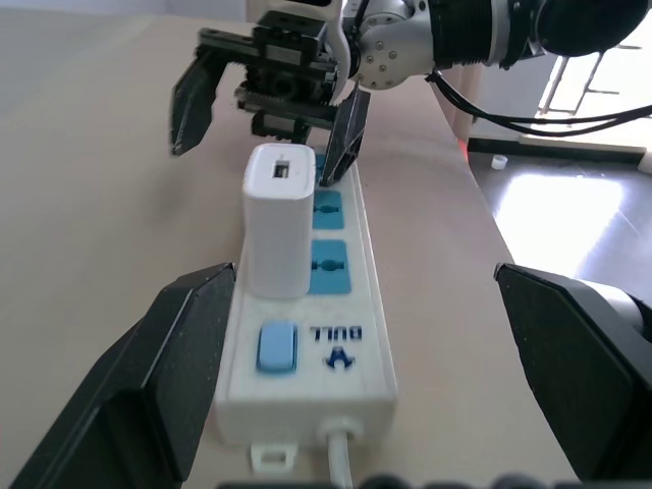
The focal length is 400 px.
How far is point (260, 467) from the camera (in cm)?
14.5
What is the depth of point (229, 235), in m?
0.233
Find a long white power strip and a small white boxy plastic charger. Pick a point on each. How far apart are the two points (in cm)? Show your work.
Long white power strip: pixel (323, 337), depth ≈ 14.2 cm
Small white boxy plastic charger: pixel (279, 219), depth ≈ 13.3 cm
Gap across the image ≈ 4.4 cm
Depth gap = 14.2 − 13.3 = 0.9 cm
Total distance = √(gap across the image² + depth gap²) = √(4.4² + 0.9²) = 4.5 cm
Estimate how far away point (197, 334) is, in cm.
7.4
